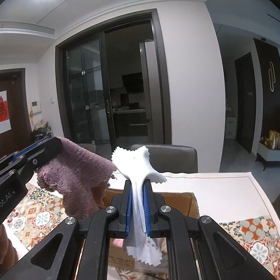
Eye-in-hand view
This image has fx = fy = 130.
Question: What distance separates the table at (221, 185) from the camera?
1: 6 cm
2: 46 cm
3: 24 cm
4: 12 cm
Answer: 2

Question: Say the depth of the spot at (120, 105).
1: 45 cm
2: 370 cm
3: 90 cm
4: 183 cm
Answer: 2

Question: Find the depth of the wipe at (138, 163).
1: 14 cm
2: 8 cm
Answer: 1

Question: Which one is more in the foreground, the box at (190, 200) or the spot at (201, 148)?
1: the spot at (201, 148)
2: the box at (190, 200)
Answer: 2

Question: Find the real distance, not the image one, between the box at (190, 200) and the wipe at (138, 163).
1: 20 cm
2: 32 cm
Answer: 1

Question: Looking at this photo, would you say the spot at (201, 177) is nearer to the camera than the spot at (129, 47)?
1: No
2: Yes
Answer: 2

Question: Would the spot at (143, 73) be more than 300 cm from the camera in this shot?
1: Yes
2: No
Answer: 2

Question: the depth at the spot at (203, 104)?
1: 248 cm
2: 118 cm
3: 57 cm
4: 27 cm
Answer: 2

